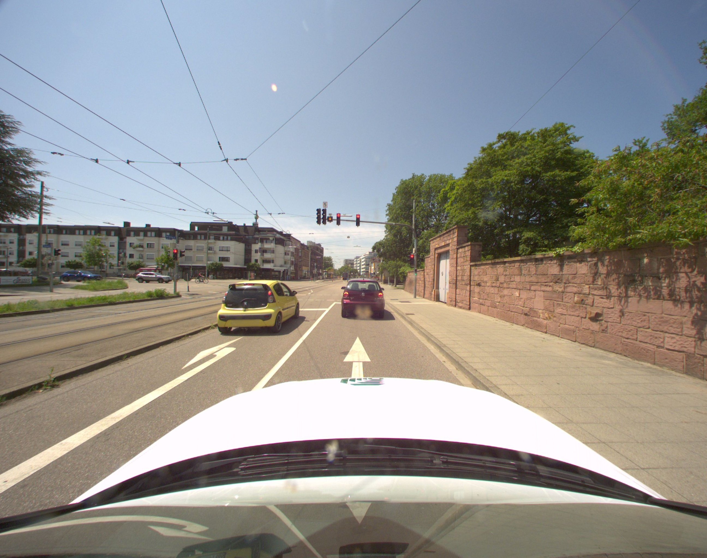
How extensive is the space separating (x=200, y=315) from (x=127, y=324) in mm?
2216

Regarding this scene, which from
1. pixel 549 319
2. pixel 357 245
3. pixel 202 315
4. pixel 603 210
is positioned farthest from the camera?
pixel 357 245

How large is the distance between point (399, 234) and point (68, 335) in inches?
1041

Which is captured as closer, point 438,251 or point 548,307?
point 548,307

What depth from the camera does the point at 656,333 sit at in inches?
162

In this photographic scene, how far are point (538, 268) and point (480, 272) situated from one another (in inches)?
128

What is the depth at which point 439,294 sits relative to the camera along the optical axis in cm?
1597

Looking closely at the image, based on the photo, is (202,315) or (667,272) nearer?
(667,272)

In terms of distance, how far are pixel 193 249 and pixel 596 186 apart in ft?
263

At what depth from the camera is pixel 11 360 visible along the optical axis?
15.0ft

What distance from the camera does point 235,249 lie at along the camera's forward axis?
231ft

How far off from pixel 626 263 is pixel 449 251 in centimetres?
894

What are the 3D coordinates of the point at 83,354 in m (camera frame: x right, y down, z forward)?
(-5.01, 1.40, 4.83)

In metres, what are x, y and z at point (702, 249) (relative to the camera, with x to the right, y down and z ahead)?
(4.67, -0.38, 3.59)

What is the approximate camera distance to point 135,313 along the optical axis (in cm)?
989

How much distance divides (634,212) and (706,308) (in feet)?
5.24

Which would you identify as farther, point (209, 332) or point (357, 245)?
point (357, 245)

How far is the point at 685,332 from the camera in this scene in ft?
12.2

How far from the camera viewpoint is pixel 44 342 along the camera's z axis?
18.7 ft

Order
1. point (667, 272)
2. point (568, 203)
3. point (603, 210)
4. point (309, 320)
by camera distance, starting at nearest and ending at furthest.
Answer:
point (667, 272) < point (603, 210) < point (568, 203) < point (309, 320)

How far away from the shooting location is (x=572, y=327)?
227 inches

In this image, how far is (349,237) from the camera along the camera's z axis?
153 ft

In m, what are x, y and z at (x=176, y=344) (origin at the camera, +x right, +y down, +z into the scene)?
(-4.13, 1.51, 6.01)
